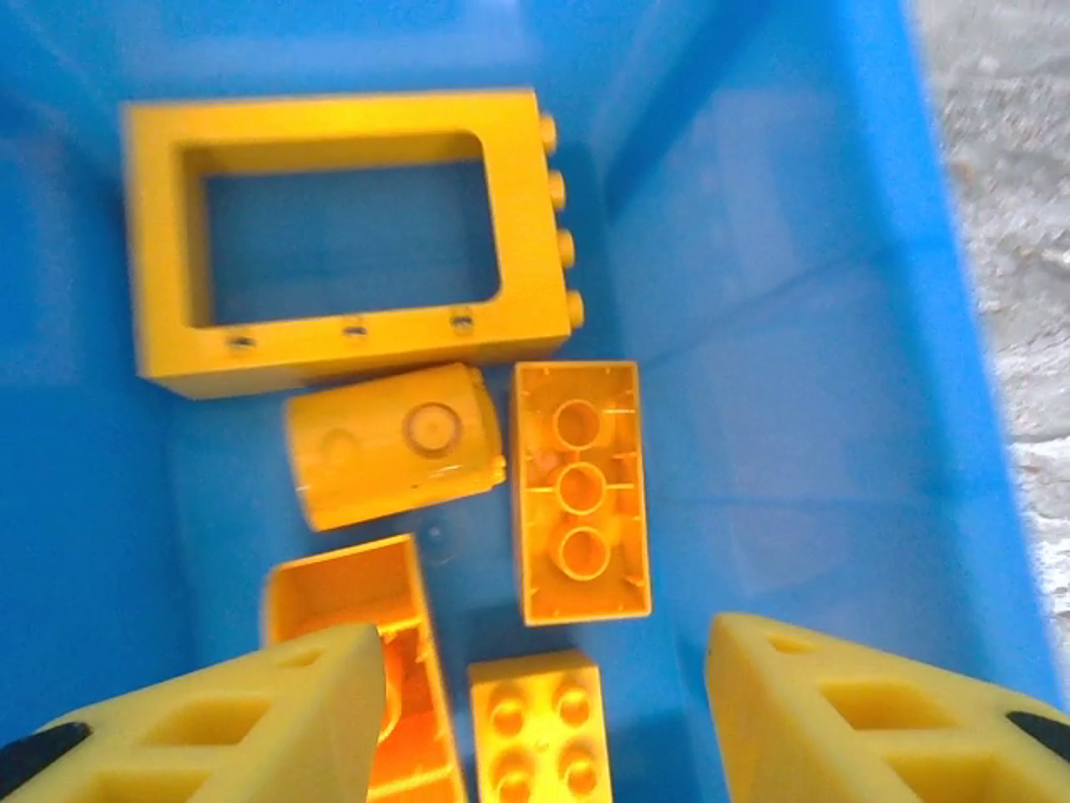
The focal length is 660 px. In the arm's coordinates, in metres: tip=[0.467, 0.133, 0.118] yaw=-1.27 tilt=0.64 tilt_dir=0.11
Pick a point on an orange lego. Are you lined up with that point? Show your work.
Orange lego: at (577, 444)
Going straight down, the gripper lands at: (500, 592)
Gap right in the picture: about 0.019 m
Gap up in the picture: about 0.038 m
Picture right, in the arm's axes = (cos(yaw), sin(yaw)) = (cos(-1.27), sin(-1.27)) = (0.296, -0.955)
Picture up, in the arm's axes = (-sin(yaw), cos(yaw)) = (0.955, 0.296)
Move = gap right * picture right + gap up * picture up = 0.019 * (0.296, -0.955) + 0.038 * (0.955, 0.296) = (0.042, -0.007) m
Target = tip + move = (0.467, 0.133) + (0.042, -0.007) = (0.509, 0.126) m
Length of the move = sqrt(0.042^2 + (-0.007)^2) = 0.043 m
Lined up (within 0.02 m)? 0.043 >= 0.02, so no
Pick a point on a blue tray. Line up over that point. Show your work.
Blue tray: at (756, 216)
Going straight down, the gripper lands at: (500, 592)
Gap right in the picture: about 0.041 m
Gap up in the picture: about 0.072 m
Picture right, in the arm's axes = (cos(yaw), sin(yaw)) = (cos(-1.27), sin(-1.27)) = (0.296, -0.955)
Picture up, in the arm's axes = (-sin(yaw), cos(yaw)) = (0.955, 0.296)
Move = gap right * picture right + gap up * picture up = 0.041 * (0.296, -0.955) + 0.072 * (0.955, 0.296) = (0.081, -0.018) m
Target = tip + move = (0.467, 0.133) + (0.081, -0.018) = (0.548, 0.115) m
Length of the move = sqrt(0.081^2 + (-0.018)^2) = 0.083 m
Lined up before moving (within 0.02 m)? 0.083 >= 0.02, so no
